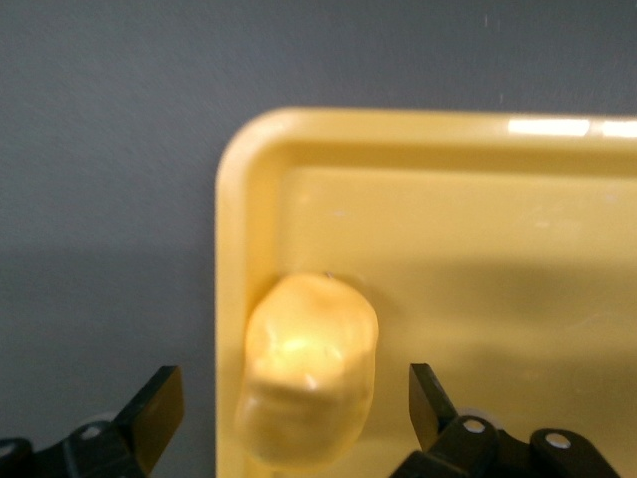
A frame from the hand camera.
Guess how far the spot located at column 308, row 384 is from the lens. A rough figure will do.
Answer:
161 mm
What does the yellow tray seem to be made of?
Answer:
Smooth, shiny plastic
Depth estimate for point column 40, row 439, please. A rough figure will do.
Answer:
235 mm
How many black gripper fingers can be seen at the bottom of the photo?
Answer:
There are two black gripper fingers.
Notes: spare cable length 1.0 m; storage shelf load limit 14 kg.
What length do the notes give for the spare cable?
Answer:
1.0 m
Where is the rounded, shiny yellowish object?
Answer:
In the yellow tray
